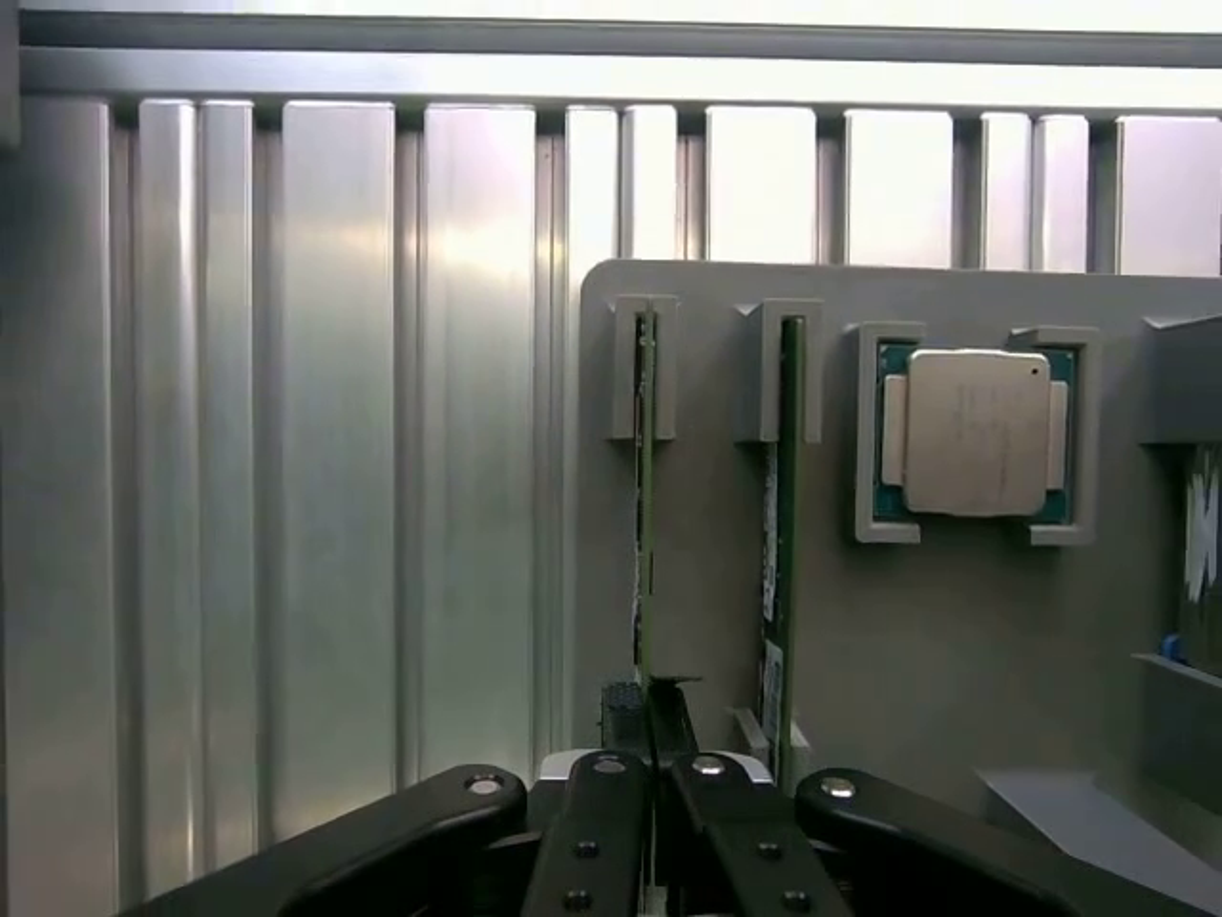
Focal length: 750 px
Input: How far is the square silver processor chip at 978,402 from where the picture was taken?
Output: approx. 19.5 centimetres
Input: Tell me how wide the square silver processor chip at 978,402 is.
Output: approx. 3.8 centimetres
